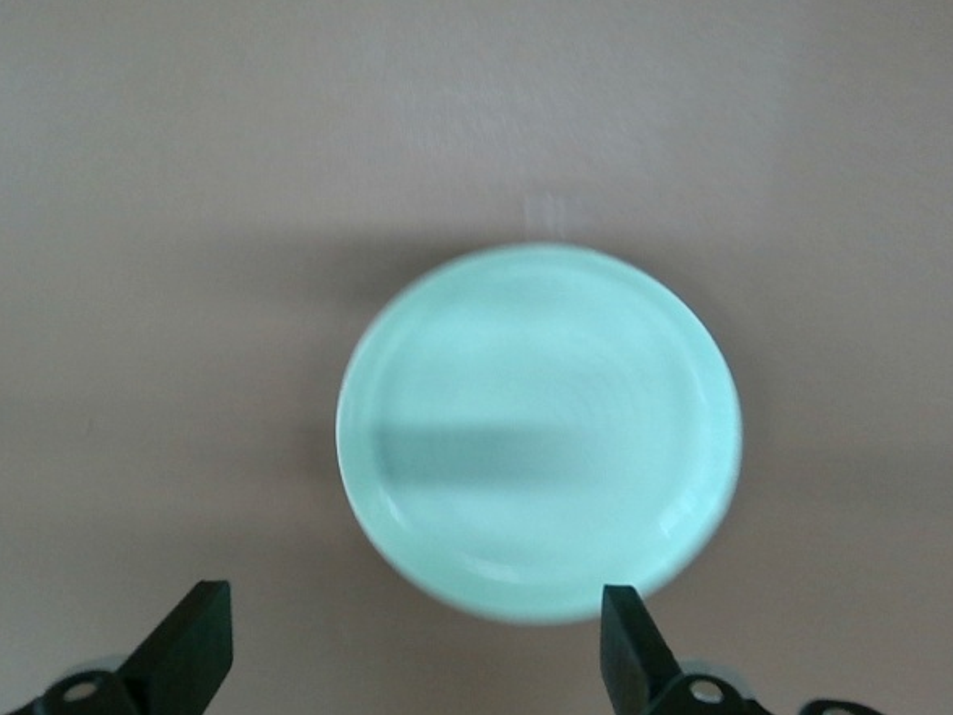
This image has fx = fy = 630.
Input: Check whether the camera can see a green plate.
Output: yes
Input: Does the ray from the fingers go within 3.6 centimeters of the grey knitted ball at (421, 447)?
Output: I can't see the grey knitted ball here.
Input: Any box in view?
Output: no
